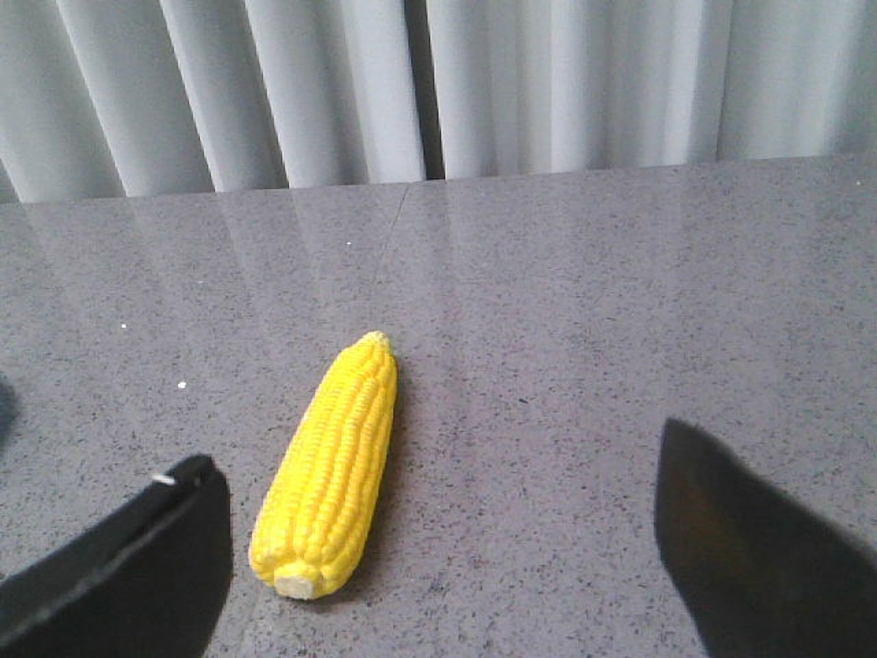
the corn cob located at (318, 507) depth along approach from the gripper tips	0.15 metres.
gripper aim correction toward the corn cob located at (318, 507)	0.06 metres left, 0.12 metres down.
